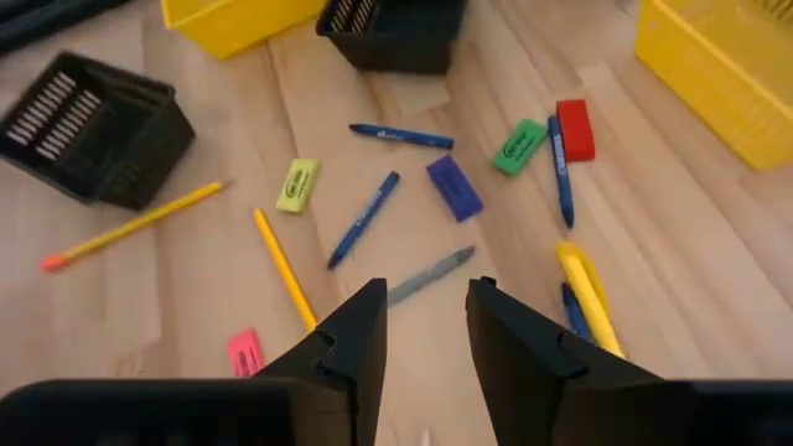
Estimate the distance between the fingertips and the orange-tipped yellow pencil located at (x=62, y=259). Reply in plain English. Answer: The orange-tipped yellow pencil located at (x=62, y=259) sits 37 centimetres from the gripper's fingertips.
